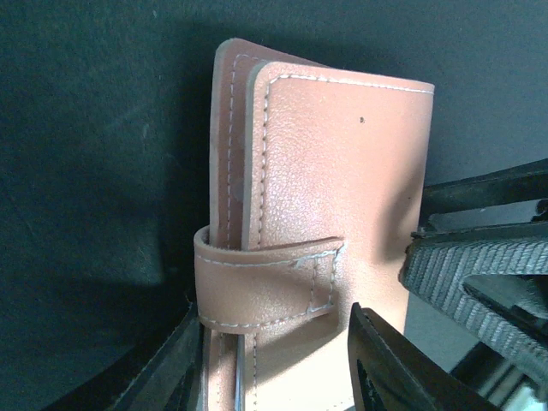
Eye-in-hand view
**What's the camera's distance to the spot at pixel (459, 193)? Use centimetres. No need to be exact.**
12cm.

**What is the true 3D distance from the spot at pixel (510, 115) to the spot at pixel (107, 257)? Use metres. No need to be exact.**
0.19m.

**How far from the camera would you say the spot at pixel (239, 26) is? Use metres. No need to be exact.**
0.08m.

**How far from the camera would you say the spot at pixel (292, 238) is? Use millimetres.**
78mm.

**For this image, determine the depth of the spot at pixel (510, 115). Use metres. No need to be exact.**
0.17m.

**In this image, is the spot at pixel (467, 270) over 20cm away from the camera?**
No.

